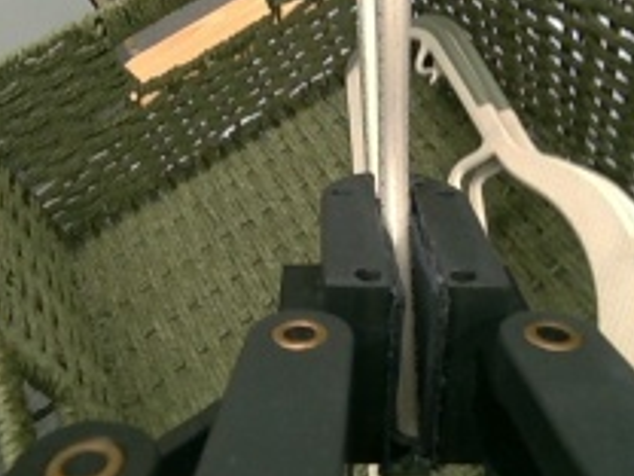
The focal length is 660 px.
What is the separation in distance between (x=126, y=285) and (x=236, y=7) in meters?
0.184

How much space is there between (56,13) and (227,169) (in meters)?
1.177

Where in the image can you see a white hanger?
[589, 239]

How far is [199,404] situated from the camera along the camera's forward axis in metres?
0.312

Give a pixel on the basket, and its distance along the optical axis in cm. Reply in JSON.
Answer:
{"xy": [132, 160], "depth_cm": 37.0}

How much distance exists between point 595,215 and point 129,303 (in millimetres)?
237

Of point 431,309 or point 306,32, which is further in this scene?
point 306,32

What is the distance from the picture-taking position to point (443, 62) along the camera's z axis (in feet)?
1.084

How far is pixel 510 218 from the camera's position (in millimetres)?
324

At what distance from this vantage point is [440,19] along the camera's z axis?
1.146 ft

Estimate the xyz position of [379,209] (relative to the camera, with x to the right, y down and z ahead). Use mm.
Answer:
(9, -4, 98)

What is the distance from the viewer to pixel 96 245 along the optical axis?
1.248 ft

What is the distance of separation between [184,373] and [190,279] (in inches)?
2.05

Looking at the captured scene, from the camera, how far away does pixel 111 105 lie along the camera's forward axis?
1.117ft

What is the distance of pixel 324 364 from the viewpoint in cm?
7.0

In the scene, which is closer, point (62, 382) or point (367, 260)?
point (367, 260)

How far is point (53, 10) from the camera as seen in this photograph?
4.450ft

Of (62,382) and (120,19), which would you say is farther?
(120,19)

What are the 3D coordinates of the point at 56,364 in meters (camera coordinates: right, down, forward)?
(-0.101, 0.048, 0.259)
